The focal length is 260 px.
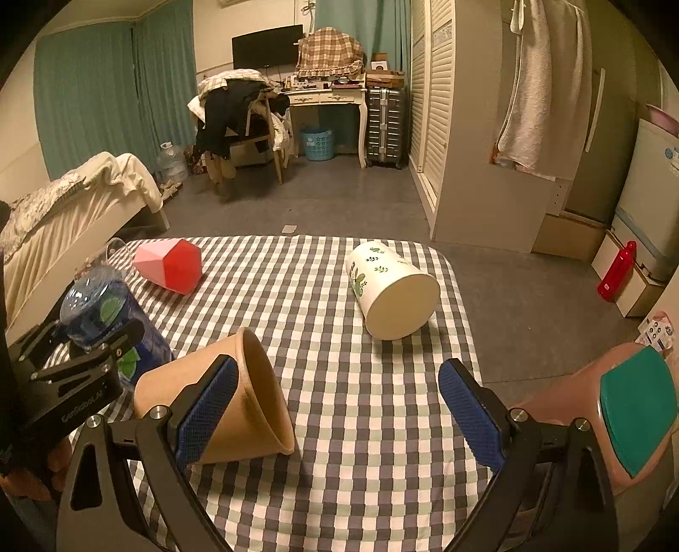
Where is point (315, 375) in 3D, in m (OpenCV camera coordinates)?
(-0.020, 0.077, 0.213)

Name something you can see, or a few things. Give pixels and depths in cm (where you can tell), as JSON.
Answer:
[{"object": "bench", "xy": [361, 425], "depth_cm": 17.9}, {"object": "brown paper cup", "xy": [255, 395]}]

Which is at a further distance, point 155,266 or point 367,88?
point 367,88

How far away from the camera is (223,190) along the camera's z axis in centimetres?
176.7

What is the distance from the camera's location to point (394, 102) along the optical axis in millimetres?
1683

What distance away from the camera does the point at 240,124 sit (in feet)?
4.075

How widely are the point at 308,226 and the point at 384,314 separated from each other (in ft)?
4.136

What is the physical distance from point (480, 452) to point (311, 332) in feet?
0.647

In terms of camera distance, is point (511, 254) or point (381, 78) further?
point (381, 78)

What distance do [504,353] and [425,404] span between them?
818 mm

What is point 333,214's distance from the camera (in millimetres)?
1496

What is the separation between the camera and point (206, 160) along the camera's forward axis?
1.682 meters

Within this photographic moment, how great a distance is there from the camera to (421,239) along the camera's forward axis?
129.5 centimetres

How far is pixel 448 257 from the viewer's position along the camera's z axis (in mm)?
1176

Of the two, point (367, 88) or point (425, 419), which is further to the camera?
point (367, 88)

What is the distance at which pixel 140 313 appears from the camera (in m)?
0.170

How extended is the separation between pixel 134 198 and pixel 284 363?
1546 millimetres

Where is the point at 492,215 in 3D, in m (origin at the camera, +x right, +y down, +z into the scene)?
(0.741, -0.337, 1.086)
